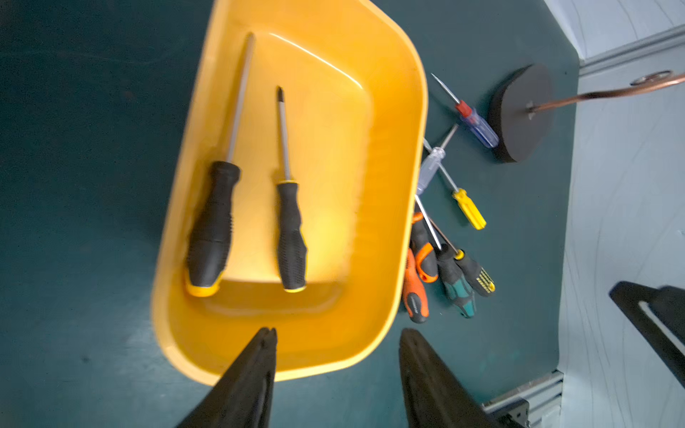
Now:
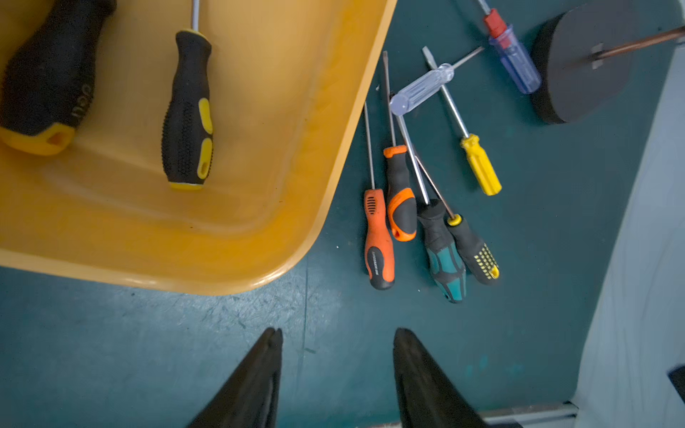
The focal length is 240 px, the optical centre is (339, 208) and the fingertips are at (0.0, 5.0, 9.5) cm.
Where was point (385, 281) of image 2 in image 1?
[423, 316]
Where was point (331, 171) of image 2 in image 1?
[400, 255]
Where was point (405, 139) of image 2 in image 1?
[420, 208]
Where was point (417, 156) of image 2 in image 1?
[428, 216]
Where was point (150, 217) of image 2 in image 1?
[271, 316]
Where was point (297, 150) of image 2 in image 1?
[353, 236]
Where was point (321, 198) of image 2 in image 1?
[396, 274]
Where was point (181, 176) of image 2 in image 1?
[296, 285]
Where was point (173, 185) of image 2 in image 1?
[290, 291]
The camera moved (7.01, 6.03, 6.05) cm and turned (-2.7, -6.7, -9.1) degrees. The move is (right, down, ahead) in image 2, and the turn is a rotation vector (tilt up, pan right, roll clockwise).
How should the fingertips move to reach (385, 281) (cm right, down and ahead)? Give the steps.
In image 1: (423, 316)
Lens distortion: small
Corrected for the turn = (423, 316) rotated by (2.7, 6.7, 9.1) degrees = (436, 321)
Shift in x = 436 − 385 = 51 px
Pixels from centre = 436 − 339 = 97 px
Depth = (focal length × move right − pixels from centre × move ahead) / shift = (240 × 7.01 − 97 × 6.05) / 51 = (1682.4 − 586.85) / 51 = 1095.55 / 51 = 21.5 cm
Right of the camera ≈ 4.1 cm
Down from the camera ≈ 6.1 cm
From the fingertips = (right, down, depth) − fingertips = (4.1, 6.1, 21.5) − (0.0, 5.0, 9.5) = (4.1, 1.1, 12.0) cm
Between the fingers? no
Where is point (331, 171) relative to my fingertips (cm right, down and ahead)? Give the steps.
In image 1: (400, 255)
Lens distortion: small
Corrected for the turn = (400, 255) rotated by (2.7, 6.7, 9.1) degrees = (422, 256)
Shift in x = 422 − 331 = 91 px
Pixels from centre = 422 − 339 = 83 px
Depth = (focal length × move right − pixels from centre × move ahead) / shift = (240 × 7.01 − 83 × 6.05) / 91 = (1682.4 − 502.15) / 91 = 1180.25 / 91 = 13.0 cm
Right of the camera = (x − centre x) × depth / focal length = (331 − 339) × 13.0 / 240 = -0.4 cm
Down from the camera = (y − centre y) × depth / focal length = (171 − 208) × 13.0 / 240 = -2.0 cm
From the fingertips = (right, down, depth) − fingertips = (-0.4, -2.0, 13.0) − (0.0, 5.0, 9.5) = (-0.4, -7.0, 3.5) cm
Between the fingers? no
